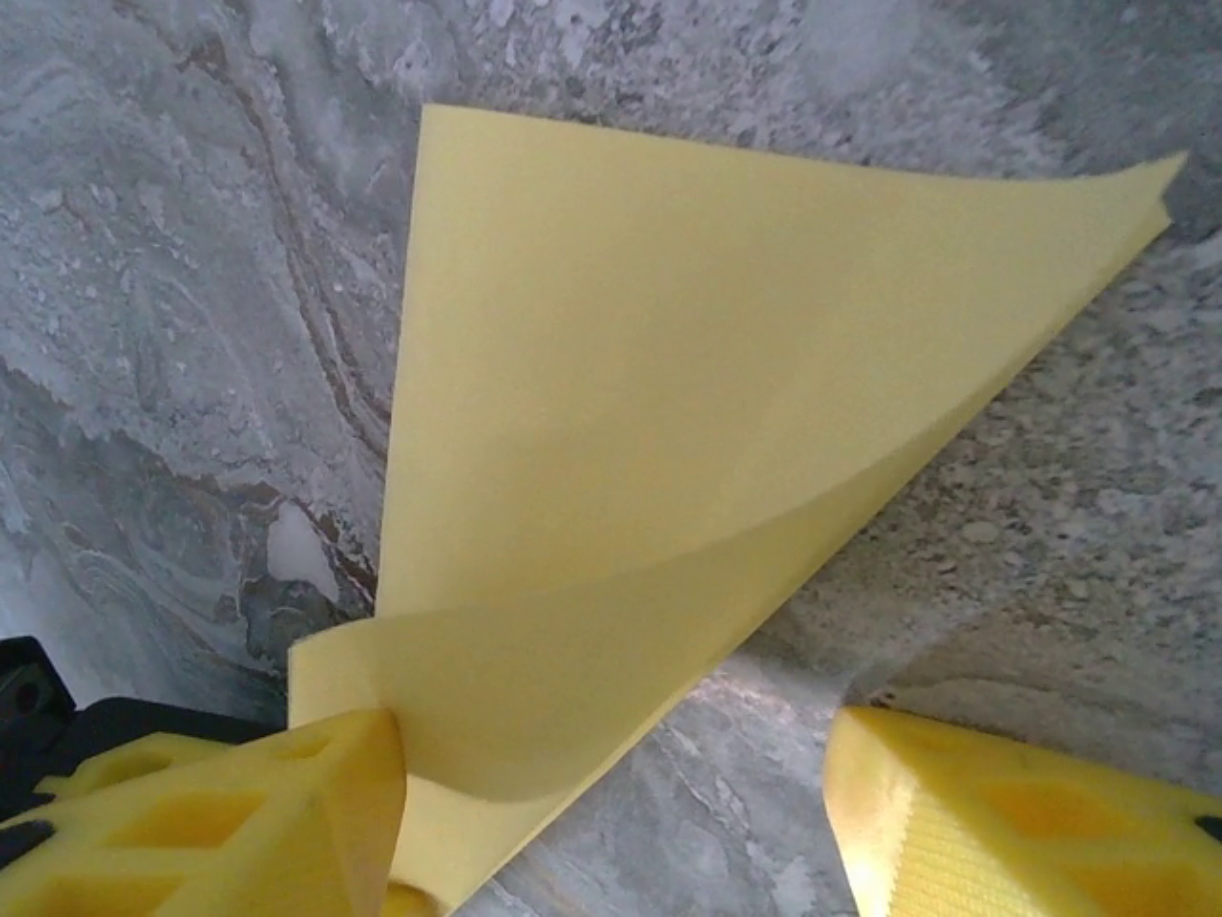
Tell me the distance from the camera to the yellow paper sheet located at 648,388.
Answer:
Around 0.095 m.
